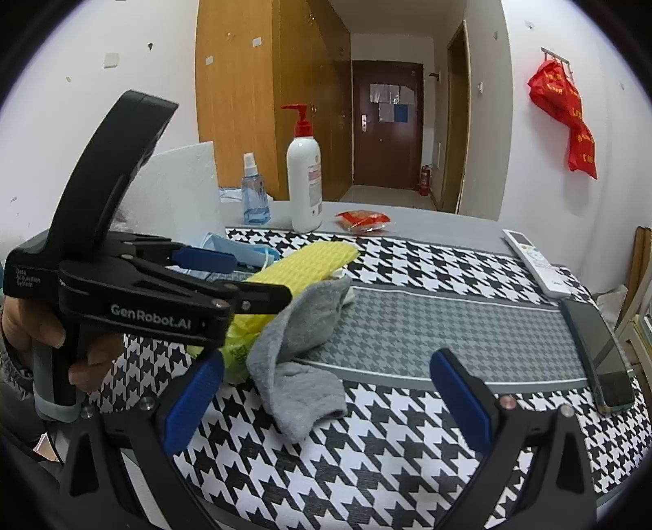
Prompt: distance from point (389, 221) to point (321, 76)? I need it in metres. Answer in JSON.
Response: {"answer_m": 2.191}

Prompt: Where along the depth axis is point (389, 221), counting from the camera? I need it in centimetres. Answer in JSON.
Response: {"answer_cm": 37.2}

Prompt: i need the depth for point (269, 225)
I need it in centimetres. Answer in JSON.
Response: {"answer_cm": 42.0}

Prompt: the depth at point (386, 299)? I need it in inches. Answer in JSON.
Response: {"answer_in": 9.6}

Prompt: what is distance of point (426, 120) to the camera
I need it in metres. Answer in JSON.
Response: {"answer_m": 2.863}

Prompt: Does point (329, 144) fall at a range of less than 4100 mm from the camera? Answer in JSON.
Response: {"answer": true}

